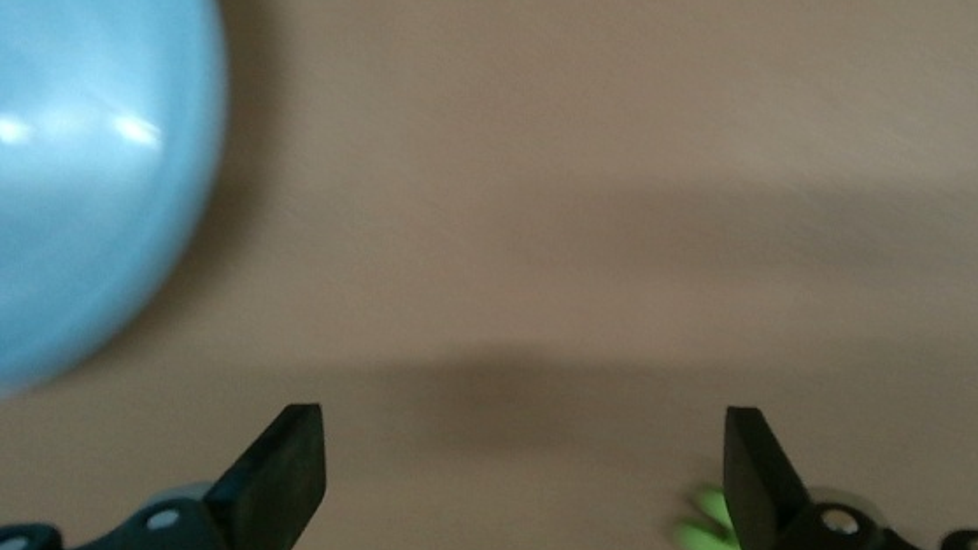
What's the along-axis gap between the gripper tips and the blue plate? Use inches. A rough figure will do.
2 inches

